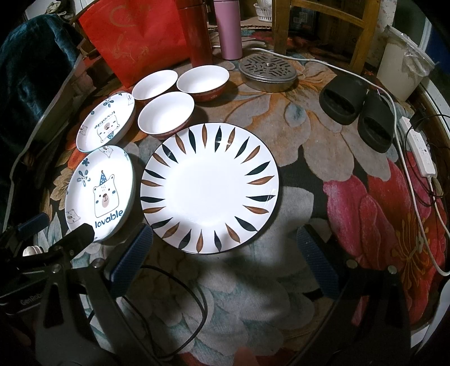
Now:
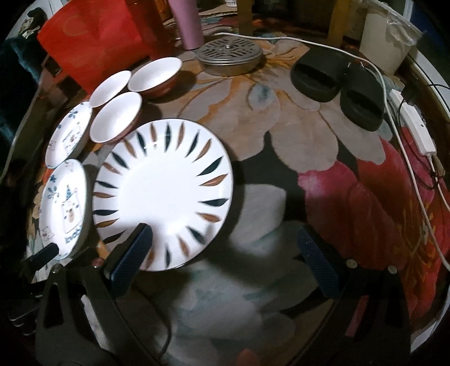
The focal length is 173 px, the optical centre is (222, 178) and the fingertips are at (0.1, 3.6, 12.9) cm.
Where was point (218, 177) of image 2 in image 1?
[265, 178]
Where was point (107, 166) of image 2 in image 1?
[155, 157]
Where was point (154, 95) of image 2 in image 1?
[202, 98]
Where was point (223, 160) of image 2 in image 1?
[269, 164]
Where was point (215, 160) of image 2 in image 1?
[262, 163]
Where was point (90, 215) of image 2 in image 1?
[134, 201]
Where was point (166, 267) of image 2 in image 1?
[216, 250]
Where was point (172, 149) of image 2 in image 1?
[222, 150]
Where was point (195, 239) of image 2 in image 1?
[243, 228]
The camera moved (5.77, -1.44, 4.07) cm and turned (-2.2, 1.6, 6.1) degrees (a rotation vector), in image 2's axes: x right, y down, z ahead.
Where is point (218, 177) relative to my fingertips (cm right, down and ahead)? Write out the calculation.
In image 1: (265, 178)
Lens distortion: small
With the camera's turn undone = (265, 178) rotated by (2.2, -1.6, -6.1) degrees = (259, 167)
Disparity in x = 259 - 218 = 41 px
Pixels from centre = 259 - 222 = 37 px
Depth = (focal length * move right - pixels from centre * move ahead) / disparity = (173 * 5.77 - 37 * 4.07) / 41 = (998.21 - 150.59) / 41 = 847.62 / 41 = 20.7 cm
Right of the camera = (x - centre x) * depth / focal length = (218 - 222) * 20.7 / 173 = -0.5 cm
Down from the camera = (y - centre y) * depth / focal length = (177 - 178) * 20.7 / 173 = -0.1 cm
Offset = (right, down, depth) - fingertips = (-0.5, -0.1, 20.7) - (0.1, 3.6, 12.9) = (-0.6, -3.7, 7.8) cm
Is that point where the fingertips would close? no
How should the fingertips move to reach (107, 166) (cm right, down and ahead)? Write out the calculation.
In image 1: (155, 157)
Lens distortion: too large to triangulate
Depth by eye ~ 22.1 cm
Right of the camera ~ -17.5 cm
Down from the camera ~ -1.8 cm
Offset = (right, down, depth) - fingertips = (-17.5, -1.8, 22.1) - (0.1, 3.6, 12.9) = (-17.6, -5.4, 9.2) cm
Is that point where the fingertips would close? no
